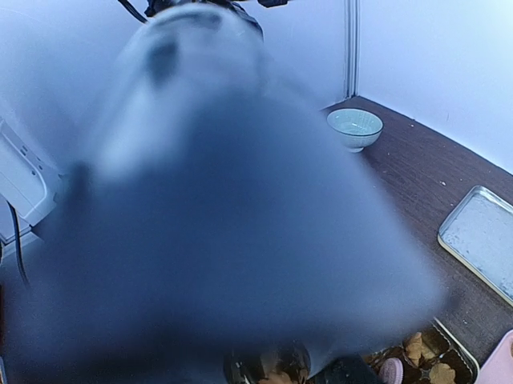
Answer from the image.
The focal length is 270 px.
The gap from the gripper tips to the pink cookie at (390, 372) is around 18.6 centimeters.
